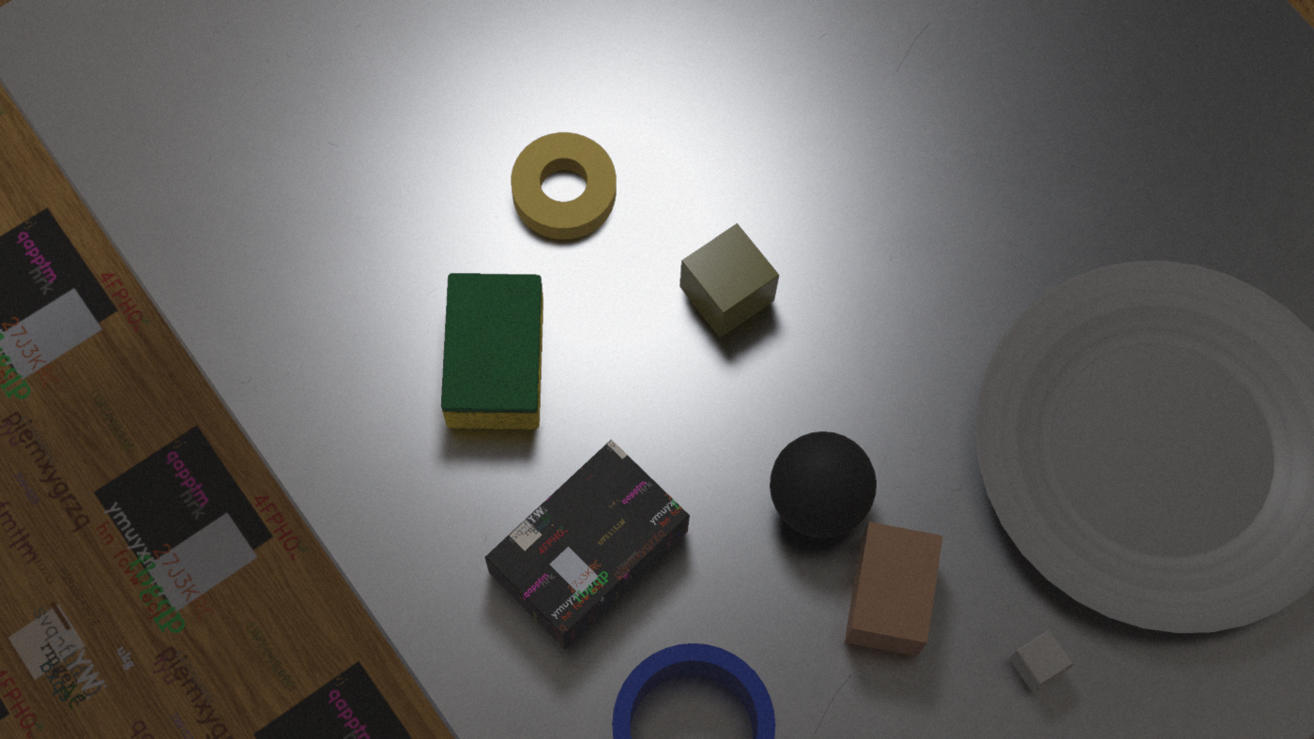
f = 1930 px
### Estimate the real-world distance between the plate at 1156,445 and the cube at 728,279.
About 1.0ft.

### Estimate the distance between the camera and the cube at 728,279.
About 4.1ft.

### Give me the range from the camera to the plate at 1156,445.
About 4.1ft.

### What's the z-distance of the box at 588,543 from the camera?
About 3.9ft.

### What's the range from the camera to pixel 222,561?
About 6.3ft.

